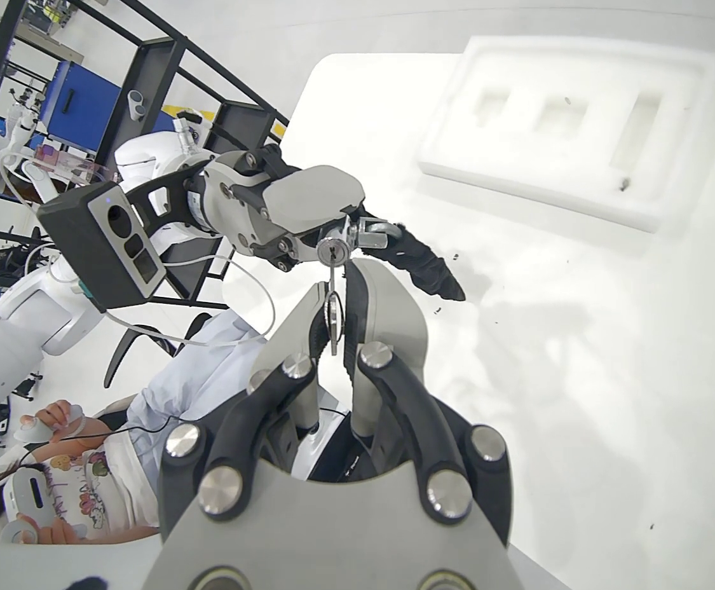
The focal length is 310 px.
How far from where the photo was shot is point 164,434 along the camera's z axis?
750 mm

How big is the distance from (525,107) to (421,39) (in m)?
1.233

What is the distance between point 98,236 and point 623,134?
508mm

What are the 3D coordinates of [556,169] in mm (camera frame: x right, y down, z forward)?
(244, -154, 361)

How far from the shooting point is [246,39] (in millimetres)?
1939

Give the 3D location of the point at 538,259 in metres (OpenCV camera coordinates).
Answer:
(0.234, -0.047, 0.392)

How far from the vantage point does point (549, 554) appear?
1.140 ft

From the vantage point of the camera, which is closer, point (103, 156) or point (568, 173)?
point (568, 173)

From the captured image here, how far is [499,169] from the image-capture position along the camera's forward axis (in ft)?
1.287

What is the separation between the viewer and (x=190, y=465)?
0.204ft

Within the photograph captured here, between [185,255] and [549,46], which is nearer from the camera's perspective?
[549,46]

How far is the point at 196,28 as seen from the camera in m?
2.379

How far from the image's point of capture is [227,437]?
0.211 ft

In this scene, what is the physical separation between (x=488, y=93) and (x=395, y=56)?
0.751 feet

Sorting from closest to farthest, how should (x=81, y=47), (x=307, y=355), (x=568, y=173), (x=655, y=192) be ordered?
(x=307, y=355)
(x=655, y=192)
(x=568, y=173)
(x=81, y=47)

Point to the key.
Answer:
(331, 315)

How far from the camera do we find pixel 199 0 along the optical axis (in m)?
2.464

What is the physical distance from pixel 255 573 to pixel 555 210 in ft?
1.513
